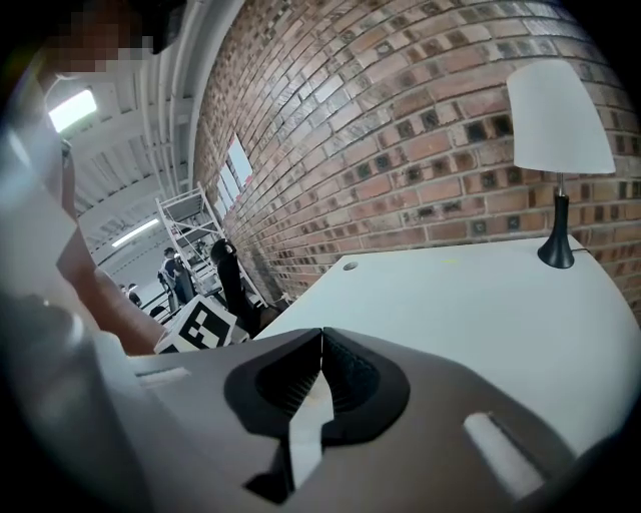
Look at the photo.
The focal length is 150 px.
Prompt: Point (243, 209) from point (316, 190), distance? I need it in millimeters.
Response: Close to 821 mm.

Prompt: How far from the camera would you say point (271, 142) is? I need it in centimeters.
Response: It's roughly 60.5 cm from the lens.

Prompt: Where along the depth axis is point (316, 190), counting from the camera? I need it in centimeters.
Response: Maybe 59.8 cm.

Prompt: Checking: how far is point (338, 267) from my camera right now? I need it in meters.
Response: Roughly 0.593 m from the viewpoint.

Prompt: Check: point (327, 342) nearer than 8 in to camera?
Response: yes

